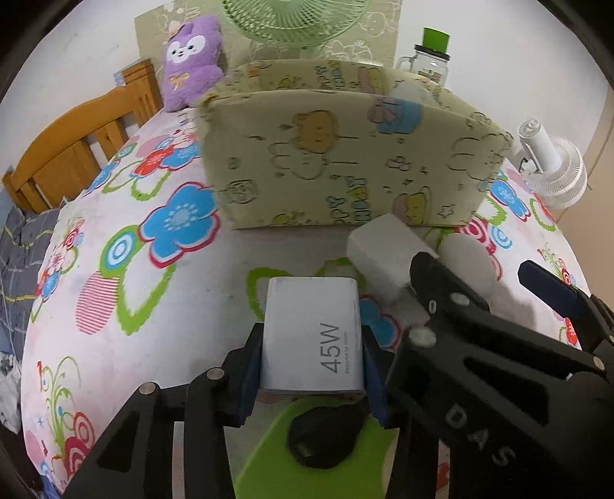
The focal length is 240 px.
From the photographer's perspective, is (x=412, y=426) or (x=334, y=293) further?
(x=334, y=293)

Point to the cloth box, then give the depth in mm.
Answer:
[345,161], 117 mm

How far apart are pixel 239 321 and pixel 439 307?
0.355 feet

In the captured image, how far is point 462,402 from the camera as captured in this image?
0.122 ft

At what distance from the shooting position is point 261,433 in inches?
3.94

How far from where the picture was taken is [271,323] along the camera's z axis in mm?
103

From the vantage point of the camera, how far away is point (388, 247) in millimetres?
135

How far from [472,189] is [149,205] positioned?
0.927ft

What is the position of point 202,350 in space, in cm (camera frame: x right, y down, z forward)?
(-6.3, 4.8, 12.3)

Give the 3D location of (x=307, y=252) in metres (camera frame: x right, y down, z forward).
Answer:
(-0.002, -0.011, 0.160)

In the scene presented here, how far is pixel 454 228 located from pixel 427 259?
111 millimetres

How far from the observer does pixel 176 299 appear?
139 mm

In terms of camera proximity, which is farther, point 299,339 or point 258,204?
point 258,204

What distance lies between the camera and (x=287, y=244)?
0.536 ft

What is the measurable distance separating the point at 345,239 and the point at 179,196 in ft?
0.524

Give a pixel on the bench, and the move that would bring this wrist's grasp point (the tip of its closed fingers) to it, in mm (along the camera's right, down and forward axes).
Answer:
[154,292], offset (-110, -18, 10)

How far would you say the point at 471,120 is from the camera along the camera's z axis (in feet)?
0.298

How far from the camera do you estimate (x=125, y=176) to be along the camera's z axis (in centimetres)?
22.5
